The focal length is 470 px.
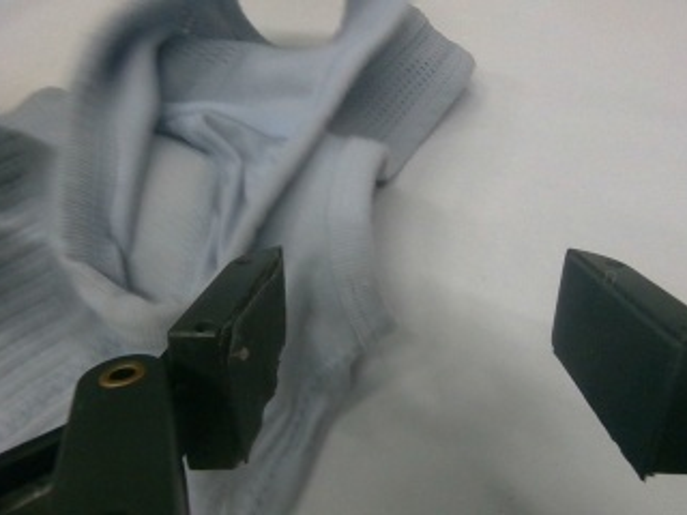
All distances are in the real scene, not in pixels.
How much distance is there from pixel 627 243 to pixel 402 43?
0.127 metres

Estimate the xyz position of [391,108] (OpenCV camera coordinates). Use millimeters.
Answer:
(22, -68, 211)

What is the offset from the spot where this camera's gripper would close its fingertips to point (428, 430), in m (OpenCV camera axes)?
(0.011, 0.050, 0.039)

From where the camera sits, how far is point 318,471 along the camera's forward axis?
0.147m

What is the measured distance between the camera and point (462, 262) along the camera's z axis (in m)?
0.185

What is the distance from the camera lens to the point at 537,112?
231mm

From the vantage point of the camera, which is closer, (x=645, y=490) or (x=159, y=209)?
(x=645, y=490)

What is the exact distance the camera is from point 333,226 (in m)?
0.149

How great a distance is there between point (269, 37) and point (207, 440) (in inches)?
10.64

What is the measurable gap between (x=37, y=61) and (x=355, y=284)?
0.264 meters

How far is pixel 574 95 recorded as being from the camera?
23.7cm

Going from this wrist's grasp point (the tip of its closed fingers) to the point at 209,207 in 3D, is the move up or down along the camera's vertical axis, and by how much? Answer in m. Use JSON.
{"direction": "up", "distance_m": 0.026}

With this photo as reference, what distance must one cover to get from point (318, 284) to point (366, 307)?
1.6 cm

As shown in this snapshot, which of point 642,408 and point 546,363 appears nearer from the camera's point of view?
point 642,408

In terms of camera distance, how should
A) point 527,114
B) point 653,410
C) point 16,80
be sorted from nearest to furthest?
point 653,410 < point 527,114 < point 16,80

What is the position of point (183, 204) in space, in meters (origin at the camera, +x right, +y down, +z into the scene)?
(-0.063, -0.021, 0.190)

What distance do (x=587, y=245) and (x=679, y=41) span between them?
171 mm

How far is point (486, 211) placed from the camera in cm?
19.8

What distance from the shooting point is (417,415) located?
0.153 m

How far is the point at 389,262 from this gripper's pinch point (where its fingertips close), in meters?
0.077

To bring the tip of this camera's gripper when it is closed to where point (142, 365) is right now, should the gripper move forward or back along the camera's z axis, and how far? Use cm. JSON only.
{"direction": "back", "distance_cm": 4.5}

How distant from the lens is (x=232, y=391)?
6.9 centimetres

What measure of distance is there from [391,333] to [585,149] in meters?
0.134

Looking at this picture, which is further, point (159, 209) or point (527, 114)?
point (527, 114)

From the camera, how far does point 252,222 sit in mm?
155

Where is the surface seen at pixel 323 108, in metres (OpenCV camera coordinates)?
(-0.007, -0.054, 0.170)

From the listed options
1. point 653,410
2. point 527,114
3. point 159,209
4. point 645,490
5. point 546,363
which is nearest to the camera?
point 653,410
